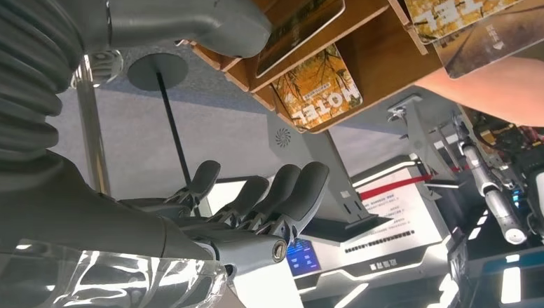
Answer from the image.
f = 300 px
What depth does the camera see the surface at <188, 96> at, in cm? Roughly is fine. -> 167 cm.
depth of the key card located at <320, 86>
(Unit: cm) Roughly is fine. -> Its depth is about 21 cm.
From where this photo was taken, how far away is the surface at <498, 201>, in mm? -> 1754 mm or so.
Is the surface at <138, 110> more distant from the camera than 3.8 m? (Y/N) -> N
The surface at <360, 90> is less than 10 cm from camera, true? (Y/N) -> N
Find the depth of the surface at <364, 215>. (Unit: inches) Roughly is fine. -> It's about 50 in away.
